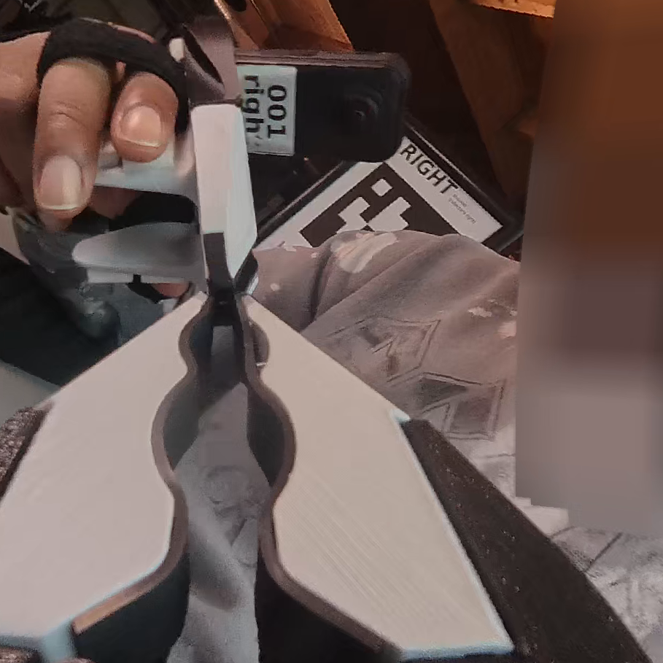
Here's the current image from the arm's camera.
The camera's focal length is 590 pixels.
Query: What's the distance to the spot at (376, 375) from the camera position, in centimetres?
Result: It's 35.9 centimetres away.
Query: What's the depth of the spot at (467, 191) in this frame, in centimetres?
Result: It's about 82.1 centimetres away.
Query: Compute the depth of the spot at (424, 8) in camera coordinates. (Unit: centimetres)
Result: 420.0 centimetres, roughly.
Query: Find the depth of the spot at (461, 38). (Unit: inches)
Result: Its depth is about 176.2 inches.
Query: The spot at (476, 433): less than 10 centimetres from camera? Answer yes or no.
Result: No.
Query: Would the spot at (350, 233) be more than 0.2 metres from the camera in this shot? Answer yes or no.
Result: Yes.
